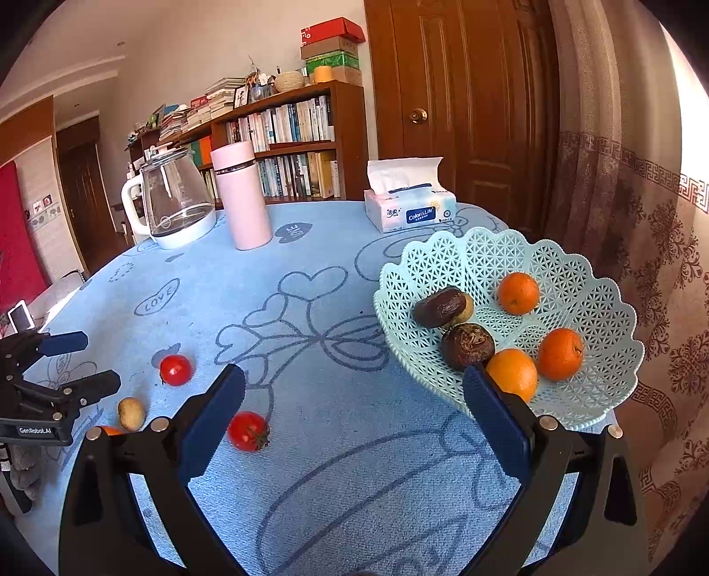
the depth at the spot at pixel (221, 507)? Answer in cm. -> 11.0 cm
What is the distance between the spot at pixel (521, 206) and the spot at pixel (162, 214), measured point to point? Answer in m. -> 1.237 m
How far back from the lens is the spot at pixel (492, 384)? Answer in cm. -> 8.7 cm
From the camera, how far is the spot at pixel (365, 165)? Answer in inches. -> 45.6 in
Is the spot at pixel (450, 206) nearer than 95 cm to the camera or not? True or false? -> true
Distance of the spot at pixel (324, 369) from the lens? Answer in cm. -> 20.1 cm
